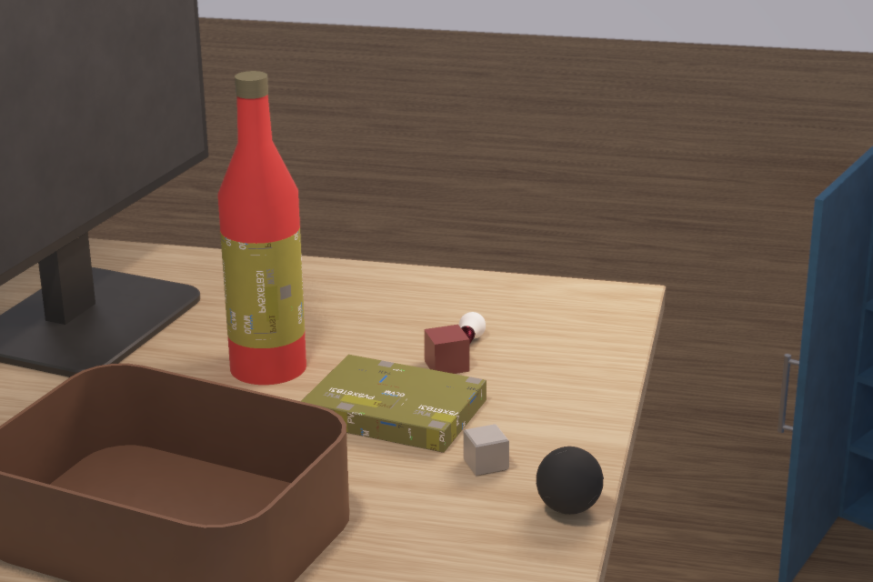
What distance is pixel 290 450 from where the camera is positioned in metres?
1.392

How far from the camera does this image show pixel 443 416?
4.828 feet

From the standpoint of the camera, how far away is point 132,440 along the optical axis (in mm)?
1466

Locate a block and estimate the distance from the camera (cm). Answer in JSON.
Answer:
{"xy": [486, 449], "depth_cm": 141.1}

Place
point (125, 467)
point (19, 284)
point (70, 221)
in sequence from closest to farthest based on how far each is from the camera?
point (125, 467) → point (70, 221) → point (19, 284)

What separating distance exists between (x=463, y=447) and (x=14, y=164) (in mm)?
510

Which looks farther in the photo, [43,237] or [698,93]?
[698,93]

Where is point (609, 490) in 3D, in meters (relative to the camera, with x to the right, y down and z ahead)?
(0.149, 0.172, 1.396)

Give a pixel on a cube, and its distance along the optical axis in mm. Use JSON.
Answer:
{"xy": [446, 349], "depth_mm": 1581}

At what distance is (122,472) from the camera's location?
1.425 m

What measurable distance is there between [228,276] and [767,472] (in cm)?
190.7

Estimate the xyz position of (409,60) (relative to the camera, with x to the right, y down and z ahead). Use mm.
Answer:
(-96, -824, 5786)

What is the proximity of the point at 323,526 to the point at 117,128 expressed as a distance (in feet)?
1.906

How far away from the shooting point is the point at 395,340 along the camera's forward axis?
1.663 m

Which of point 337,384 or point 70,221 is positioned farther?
point 70,221

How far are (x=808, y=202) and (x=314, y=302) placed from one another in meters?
3.014

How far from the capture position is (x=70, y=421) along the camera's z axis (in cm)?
142.0

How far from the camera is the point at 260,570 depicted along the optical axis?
1228 millimetres

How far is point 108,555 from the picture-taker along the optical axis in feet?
4.098
